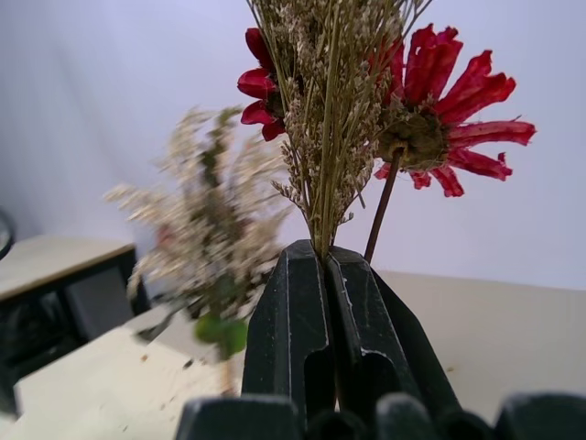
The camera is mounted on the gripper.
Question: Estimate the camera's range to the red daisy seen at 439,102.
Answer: Approximately 0.123 m.

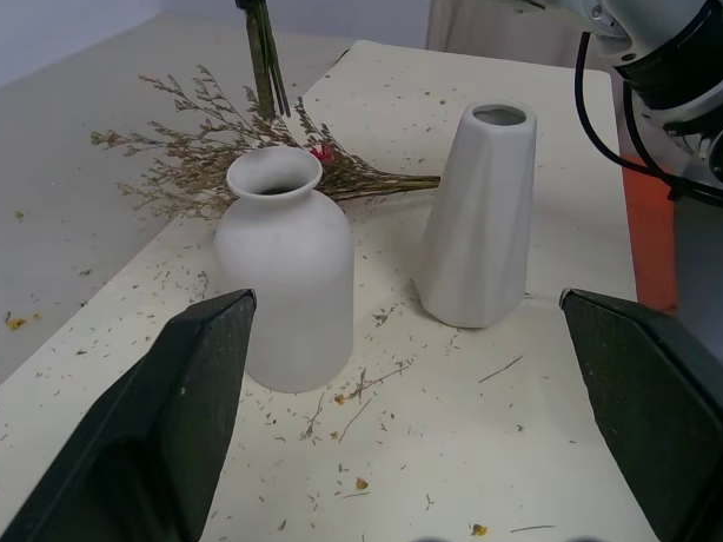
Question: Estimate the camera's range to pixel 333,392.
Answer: Approximately 0.292 m.

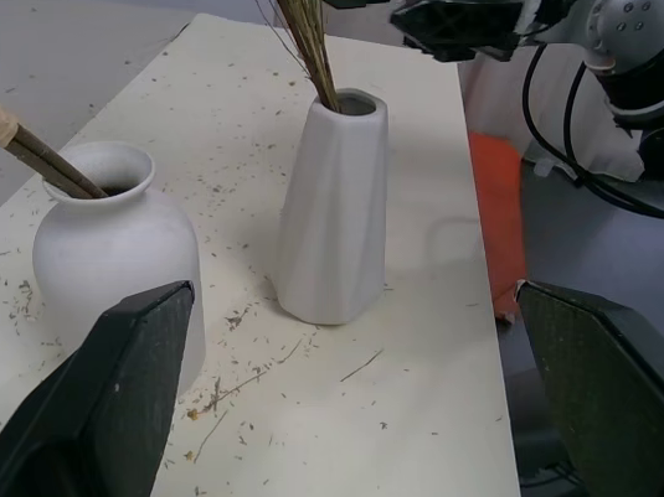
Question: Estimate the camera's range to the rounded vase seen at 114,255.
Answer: Approximately 0.201 m.

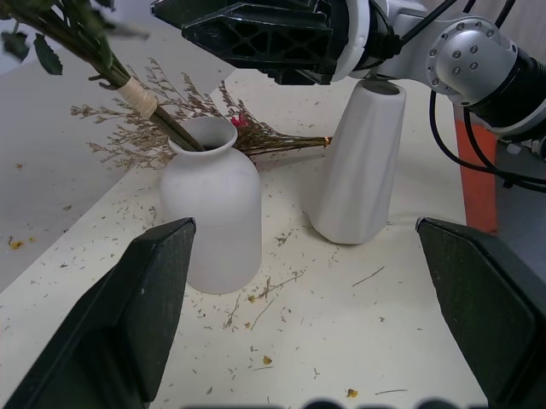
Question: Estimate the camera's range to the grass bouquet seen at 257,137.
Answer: Approximately 0.398 m.

